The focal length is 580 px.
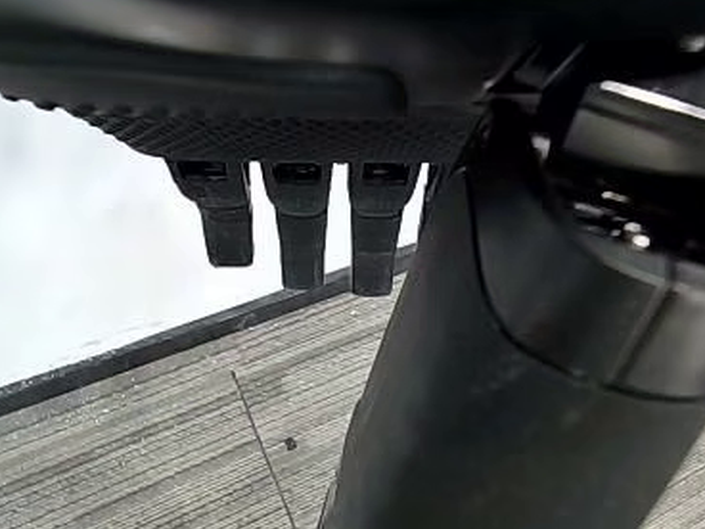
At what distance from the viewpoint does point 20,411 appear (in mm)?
568

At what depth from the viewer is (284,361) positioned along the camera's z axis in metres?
0.64

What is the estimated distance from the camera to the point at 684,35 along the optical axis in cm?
5.1

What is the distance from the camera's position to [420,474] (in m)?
0.07

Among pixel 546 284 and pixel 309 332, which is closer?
pixel 546 284

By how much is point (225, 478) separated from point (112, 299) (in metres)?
0.21

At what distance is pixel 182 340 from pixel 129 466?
0.13 m

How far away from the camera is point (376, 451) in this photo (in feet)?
0.27

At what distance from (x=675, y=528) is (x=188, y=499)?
55.3cm

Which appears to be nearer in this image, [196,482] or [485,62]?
[485,62]

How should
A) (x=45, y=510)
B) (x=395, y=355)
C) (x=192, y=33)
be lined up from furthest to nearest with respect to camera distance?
(x=45, y=510) > (x=395, y=355) > (x=192, y=33)

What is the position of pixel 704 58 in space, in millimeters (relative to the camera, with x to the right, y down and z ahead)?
(32, -19, 53)

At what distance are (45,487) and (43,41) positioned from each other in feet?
2.01

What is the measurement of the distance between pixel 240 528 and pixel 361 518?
1.843 feet

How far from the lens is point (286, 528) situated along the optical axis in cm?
59.7

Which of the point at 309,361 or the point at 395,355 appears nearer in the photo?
the point at 395,355

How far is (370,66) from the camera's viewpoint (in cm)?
5.5

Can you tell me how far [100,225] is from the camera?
0.50 meters

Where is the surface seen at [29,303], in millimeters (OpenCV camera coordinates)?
(-290, 35, 528)

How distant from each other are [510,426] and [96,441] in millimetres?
600

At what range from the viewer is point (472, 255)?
62 millimetres

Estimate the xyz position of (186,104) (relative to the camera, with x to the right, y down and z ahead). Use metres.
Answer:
(-0.017, -0.017, 0.061)

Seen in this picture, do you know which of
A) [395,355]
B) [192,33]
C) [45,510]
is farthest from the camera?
[45,510]
